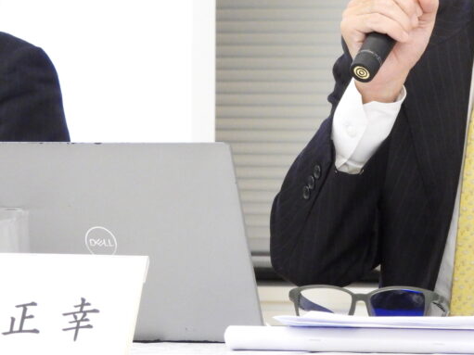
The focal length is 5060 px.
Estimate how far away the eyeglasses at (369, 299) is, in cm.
494.0
